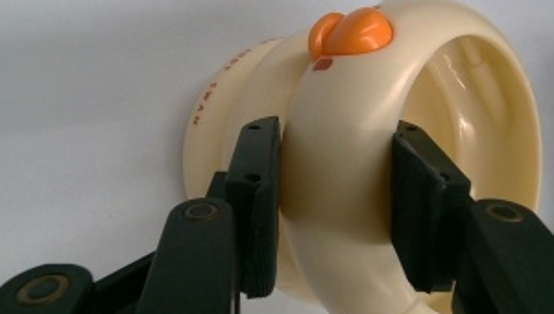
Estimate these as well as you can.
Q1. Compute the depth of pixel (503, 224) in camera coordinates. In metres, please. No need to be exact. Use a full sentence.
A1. Pixel (503, 224) lies at roughly 0.07 m from the camera.

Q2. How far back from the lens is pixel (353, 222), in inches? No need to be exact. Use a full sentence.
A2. The range from the camera to pixel (353, 222) is 4 in.

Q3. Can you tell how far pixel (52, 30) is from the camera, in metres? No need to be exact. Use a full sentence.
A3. Seen from the camera, pixel (52, 30) lies at a depth of 0.14 m.

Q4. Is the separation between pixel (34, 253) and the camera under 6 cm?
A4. no

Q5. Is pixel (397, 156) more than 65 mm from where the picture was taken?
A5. yes

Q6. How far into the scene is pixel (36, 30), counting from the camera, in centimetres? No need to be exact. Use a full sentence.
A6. From the viewpoint of this photo, pixel (36, 30) is 14 cm away.

